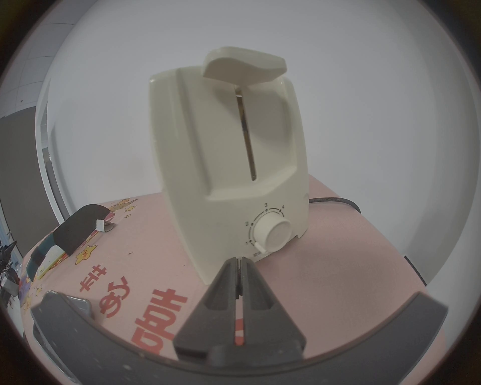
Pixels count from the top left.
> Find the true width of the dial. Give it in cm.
3.0 centimeters
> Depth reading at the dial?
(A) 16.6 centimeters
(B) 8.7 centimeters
B
